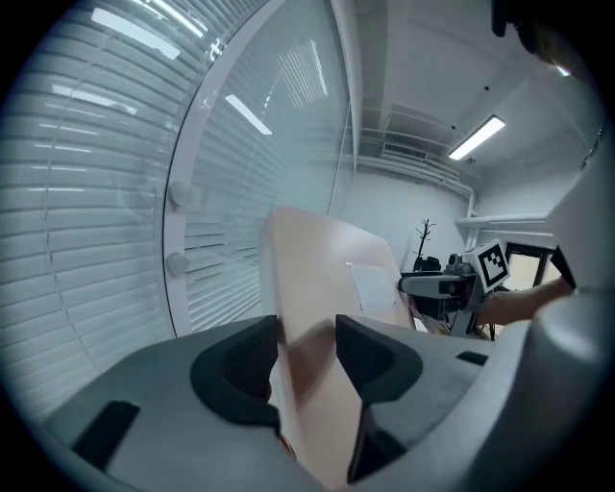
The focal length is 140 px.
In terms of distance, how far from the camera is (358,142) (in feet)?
8.47

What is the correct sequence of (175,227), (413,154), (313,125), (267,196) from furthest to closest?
1. (413,154)
2. (313,125)
3. (267,196)
4. (175,227)

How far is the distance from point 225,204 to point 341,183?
1572 mm

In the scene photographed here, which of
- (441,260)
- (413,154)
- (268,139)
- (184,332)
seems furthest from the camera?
(441,260)

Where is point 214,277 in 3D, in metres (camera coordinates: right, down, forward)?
(-0.197, 0.065, 0.277)

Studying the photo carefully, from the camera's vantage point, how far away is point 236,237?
31.9cm

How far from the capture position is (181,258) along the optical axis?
17.6cm

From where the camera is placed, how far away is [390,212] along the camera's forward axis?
10.819 feet

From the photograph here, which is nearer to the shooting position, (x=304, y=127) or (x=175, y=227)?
(x=175, y=227)

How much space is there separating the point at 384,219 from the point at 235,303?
3.76m

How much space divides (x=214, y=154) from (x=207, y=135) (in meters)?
0.04

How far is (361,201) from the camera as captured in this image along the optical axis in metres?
3.48

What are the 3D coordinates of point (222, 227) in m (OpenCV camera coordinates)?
(-0.172, -0.040, 0.270)

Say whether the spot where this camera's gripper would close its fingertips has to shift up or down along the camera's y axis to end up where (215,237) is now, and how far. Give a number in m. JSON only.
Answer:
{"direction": "up", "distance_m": 0.071}

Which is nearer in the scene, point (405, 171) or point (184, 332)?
point (184, 332)

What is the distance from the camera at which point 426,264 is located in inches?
110.89

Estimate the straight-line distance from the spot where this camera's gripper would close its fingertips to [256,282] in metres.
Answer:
0.38

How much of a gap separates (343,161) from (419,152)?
8.357 ft

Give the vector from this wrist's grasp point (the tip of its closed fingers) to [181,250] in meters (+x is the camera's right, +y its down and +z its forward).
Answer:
(-0.193, -0.048, 0.064)

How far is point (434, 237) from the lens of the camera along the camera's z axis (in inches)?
116.74

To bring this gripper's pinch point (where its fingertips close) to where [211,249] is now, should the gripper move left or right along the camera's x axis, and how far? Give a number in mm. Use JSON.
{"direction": "left", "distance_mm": 195}

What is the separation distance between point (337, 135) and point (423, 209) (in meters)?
3.43

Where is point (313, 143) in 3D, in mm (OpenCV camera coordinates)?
(30, -467, 576)

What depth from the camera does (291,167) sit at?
0.47 metres

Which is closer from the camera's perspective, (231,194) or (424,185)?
(231,194)

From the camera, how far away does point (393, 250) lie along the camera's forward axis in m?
3.32

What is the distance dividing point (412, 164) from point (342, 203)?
2.29m
